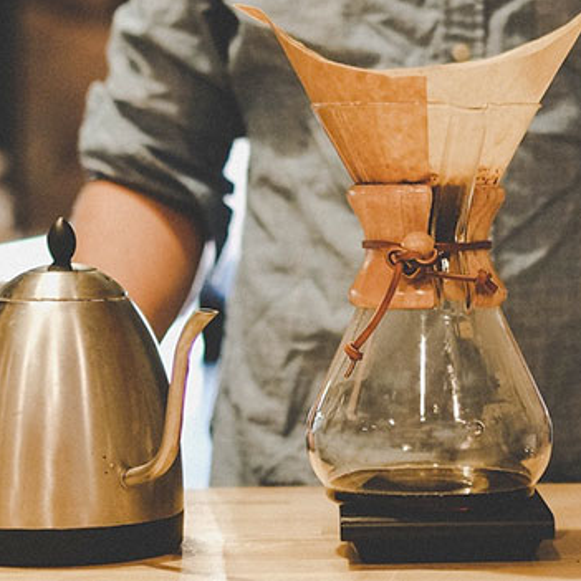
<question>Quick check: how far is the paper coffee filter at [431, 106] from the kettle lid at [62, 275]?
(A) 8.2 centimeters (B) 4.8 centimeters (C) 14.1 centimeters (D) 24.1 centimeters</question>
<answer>D</answer>
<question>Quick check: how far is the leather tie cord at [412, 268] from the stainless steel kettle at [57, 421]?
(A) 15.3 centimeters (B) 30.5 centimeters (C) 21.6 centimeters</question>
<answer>C</answer>
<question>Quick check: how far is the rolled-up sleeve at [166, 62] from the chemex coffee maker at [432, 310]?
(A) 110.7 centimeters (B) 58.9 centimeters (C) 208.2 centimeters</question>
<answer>B</answer>
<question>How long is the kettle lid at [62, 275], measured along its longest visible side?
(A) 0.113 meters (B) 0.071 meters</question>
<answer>B</answer>
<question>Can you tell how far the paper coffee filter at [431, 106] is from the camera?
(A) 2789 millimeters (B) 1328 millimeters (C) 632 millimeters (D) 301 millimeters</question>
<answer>B</answer>
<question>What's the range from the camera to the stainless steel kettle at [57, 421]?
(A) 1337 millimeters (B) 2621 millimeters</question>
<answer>A</answer>
